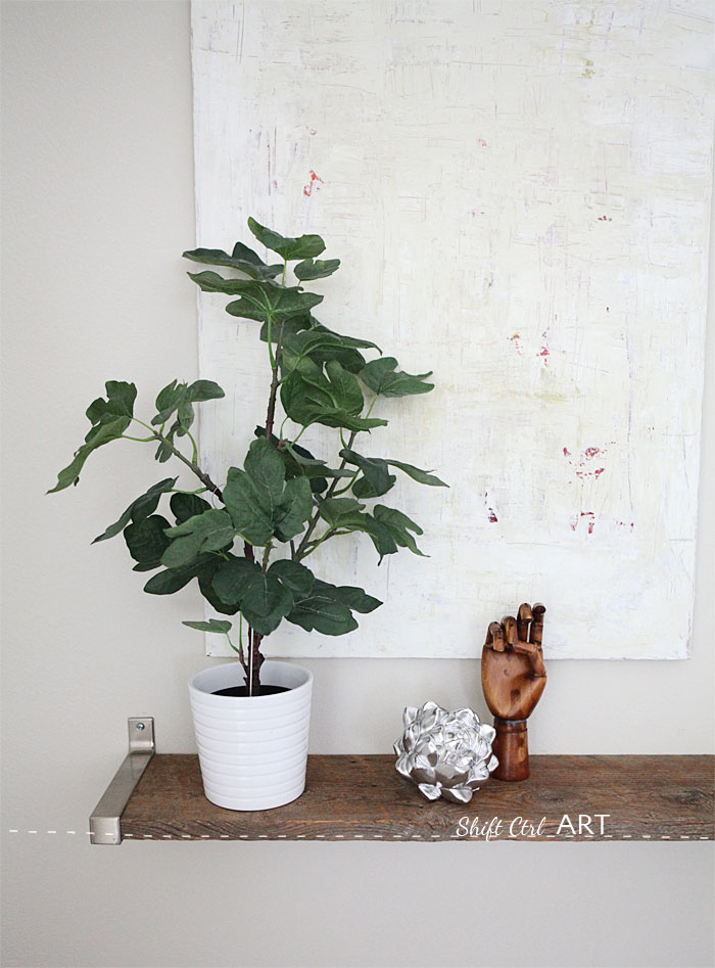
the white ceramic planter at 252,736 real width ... 11 cm
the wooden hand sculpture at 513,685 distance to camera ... 129 cm
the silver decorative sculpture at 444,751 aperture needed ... 11 cm
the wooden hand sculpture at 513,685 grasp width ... 7 cm
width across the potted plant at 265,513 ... 38 cm
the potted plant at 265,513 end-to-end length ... 58 cm
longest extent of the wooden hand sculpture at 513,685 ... 19 cm
